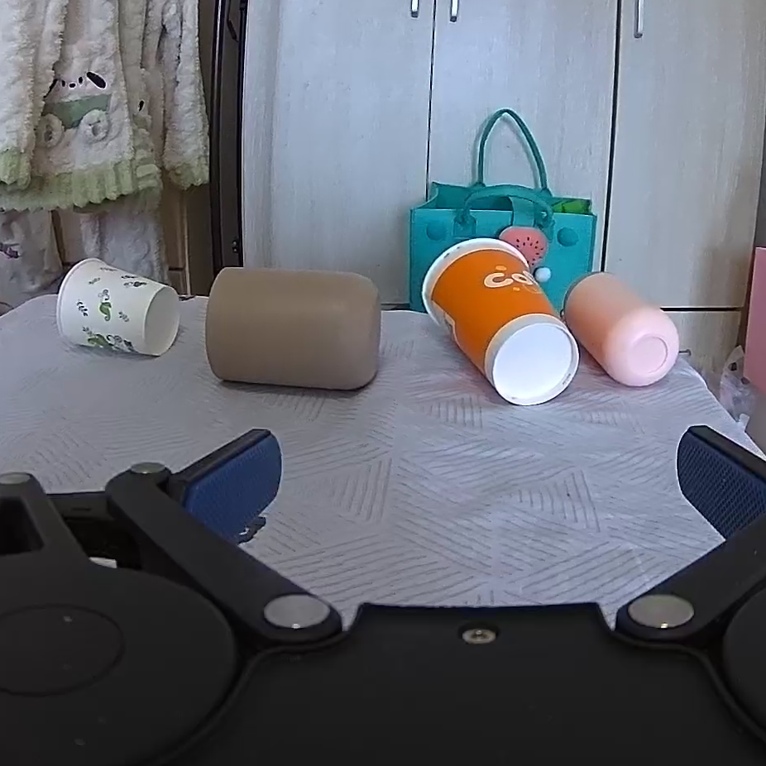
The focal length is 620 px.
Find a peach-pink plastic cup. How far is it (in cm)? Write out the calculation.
Position in the image: (623, 329)
Endpoints: (592, 358), (648, 302)
Apparent size = √((648 - 592)² + (358 - 302)²) = 79 px
Physical size ≈ 5.6 cm
Distance = focal length · physical size / apparent size = 620 · 5.6 / 79 = 43.9 cm
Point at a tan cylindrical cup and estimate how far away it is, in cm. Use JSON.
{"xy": [294, 327], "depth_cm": 36.1}
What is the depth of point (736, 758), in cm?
3.5
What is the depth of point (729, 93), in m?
1.143
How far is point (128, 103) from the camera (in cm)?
82.1
